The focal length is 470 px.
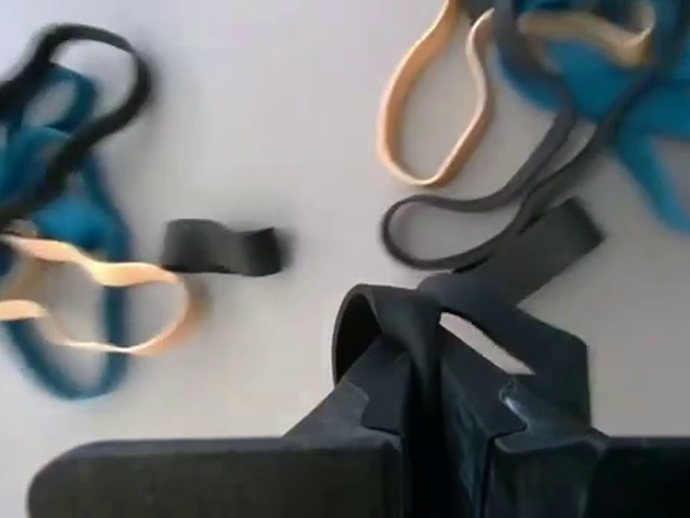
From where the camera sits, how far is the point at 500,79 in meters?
0.176

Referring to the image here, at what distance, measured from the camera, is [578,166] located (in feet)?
0.527

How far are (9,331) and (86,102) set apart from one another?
129mm

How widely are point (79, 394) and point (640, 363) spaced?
257 mm

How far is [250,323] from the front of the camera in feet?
0.715

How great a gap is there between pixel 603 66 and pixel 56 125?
256mm

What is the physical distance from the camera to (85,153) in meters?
0.239

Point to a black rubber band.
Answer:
(498, 258)

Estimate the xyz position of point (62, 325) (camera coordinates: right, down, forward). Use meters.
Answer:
(-0.152, 0.036, 0.258)

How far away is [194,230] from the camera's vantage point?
20.3cm

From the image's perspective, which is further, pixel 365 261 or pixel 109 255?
pixel 109 255

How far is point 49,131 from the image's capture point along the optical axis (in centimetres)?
24.8

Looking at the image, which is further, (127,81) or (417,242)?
(127,81)

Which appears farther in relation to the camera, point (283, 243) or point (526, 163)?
point (283, 243)

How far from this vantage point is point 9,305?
24.2 centimetres

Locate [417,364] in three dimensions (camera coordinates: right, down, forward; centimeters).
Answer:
(1.3, 1.9, 8.3)

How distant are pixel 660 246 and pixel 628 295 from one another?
0.066 ft

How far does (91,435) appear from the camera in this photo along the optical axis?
0.254 meters
